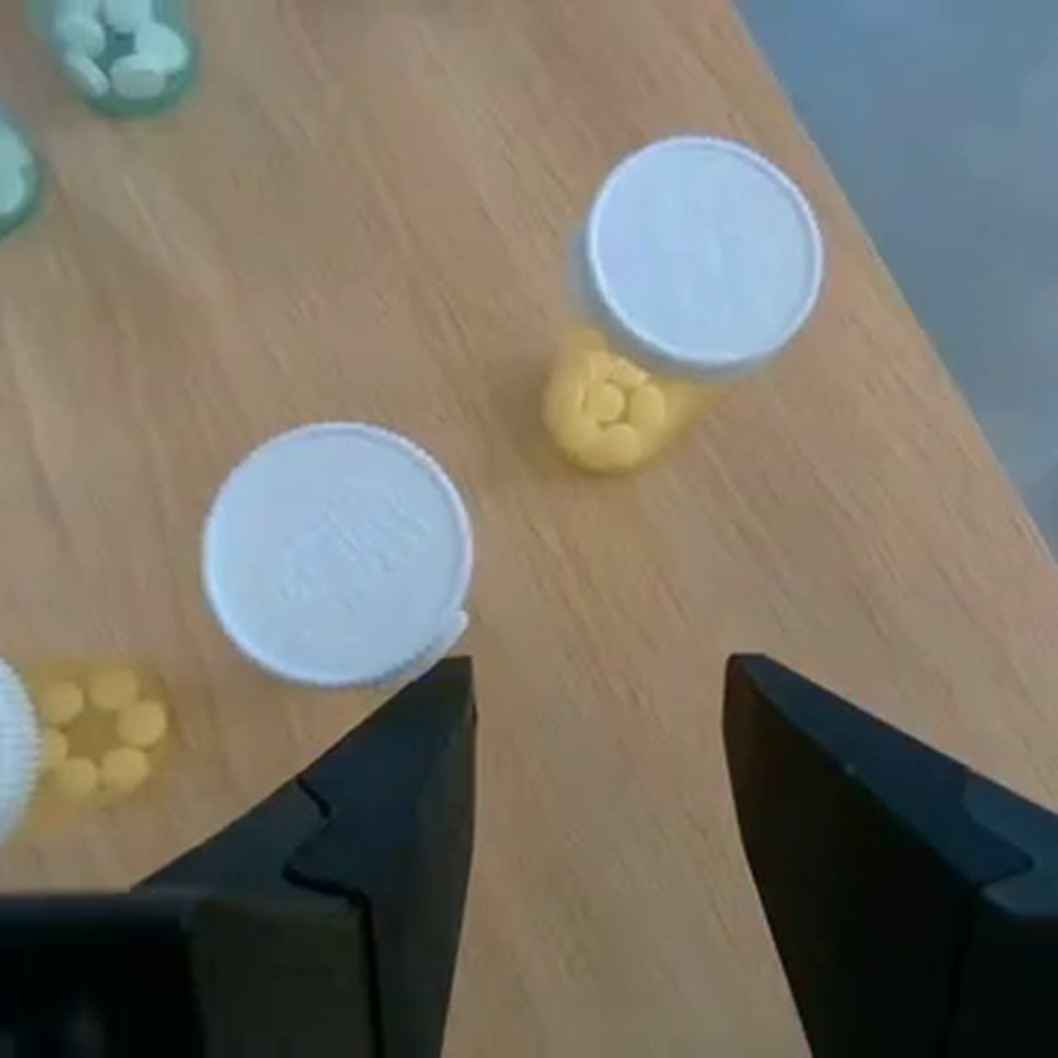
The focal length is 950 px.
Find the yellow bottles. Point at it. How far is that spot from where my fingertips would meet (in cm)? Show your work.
Where the fingertips would meet: at (614, 691), depth ~ 10.9 cm
Yellow bottles: at (336, 553), depth ~ 9.3 cm
Ahead = object depth - fingertip depth = 9.3 - 10.9 = -1.6 cm
Right of the fingertips ~ -2.9 cm
Down from the fingertips ~ -1.6 cm
Total distance = sqrt(ahead**2 + right**2 + down**2) = sqrt((-1.6)**2 + (-2.9)**2 + (-1.6)**2) = 3.7 cm
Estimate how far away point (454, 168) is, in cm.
16.7
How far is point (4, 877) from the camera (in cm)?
14.2
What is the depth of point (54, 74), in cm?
16.3
